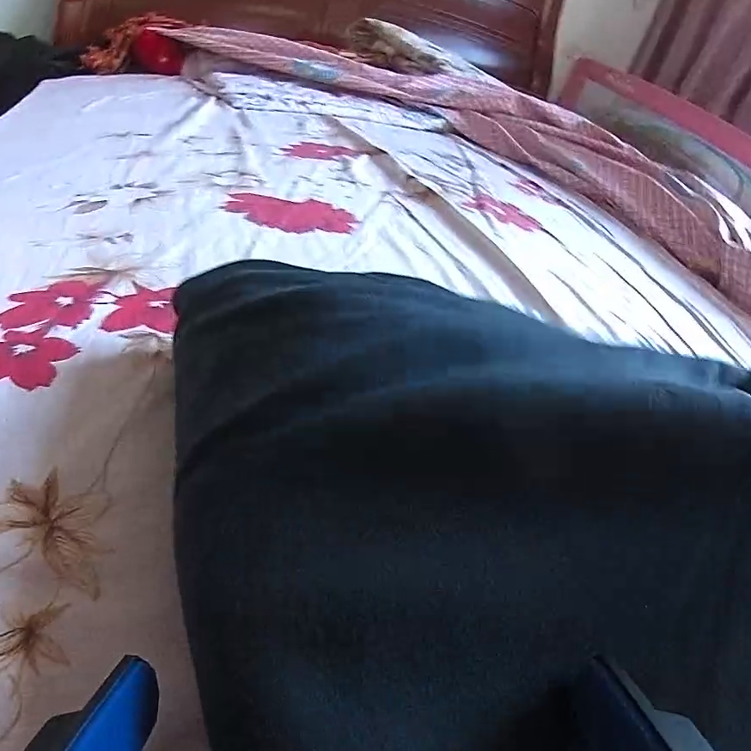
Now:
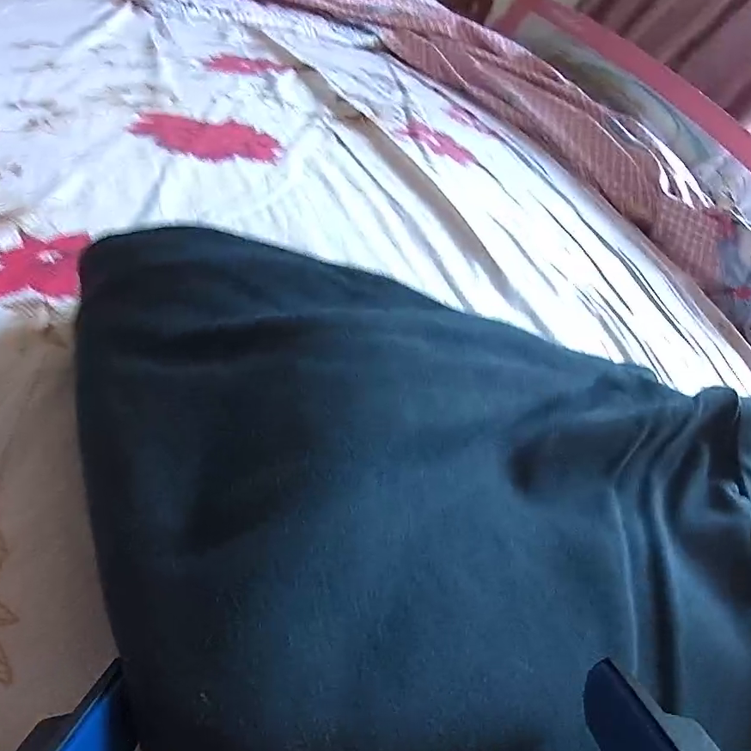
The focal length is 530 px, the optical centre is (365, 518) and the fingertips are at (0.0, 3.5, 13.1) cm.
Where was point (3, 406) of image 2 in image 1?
[119, 404]
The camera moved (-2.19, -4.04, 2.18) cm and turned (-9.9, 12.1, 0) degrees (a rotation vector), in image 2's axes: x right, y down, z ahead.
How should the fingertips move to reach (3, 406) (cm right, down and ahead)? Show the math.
Match in image 1: (119, 404)
Lens distortion: large, but it has little effect on this depth
Without the rotation = (119, 404) rotated by (9.9, -12.1, 0) degrees = (-56, 279)
Disparity in y = 279 - 406 = -127 px
Pixels from centre = 279 - 518 = -239 px
Depth = (focal length * move down - pixels from centre * move ahead) / disparity = (530 * (-4.04) - (-239) * 2.18) / (-127) = (-2141.2 - (-521.02)) / (-127) = -1620.18 / (-127) = 12.8 cm
Right of the camera ~ -10.7 cm
Down from the camera ~ -3.3 cm
From the fingertips = (right, down, depth) - fingertips = (-10.7, -3.3, 12.8) - (0.0, 3.5, 13.1) = (-10.7, -6.8, -0.3) cm
Between the fingers? no
